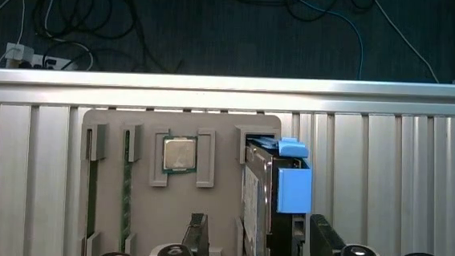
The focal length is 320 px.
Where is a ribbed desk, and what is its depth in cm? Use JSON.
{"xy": [386, 171], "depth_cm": 35.5}
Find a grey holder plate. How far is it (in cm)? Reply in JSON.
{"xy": [111, 220], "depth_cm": 32.2}
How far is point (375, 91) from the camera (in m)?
0.358
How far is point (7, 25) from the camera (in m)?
1.147
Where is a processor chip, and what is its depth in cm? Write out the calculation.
Pixel: (178, 154)
Opposite edges: (179, 136), (179, 172)
Apparent span = 172 - 136 = 36 px
True span ≈ 3.7 cm
Depth = focal length · true span / apparent span = 320 · 3.7 / 36 = 32.9 cm
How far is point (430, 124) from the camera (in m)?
0.364
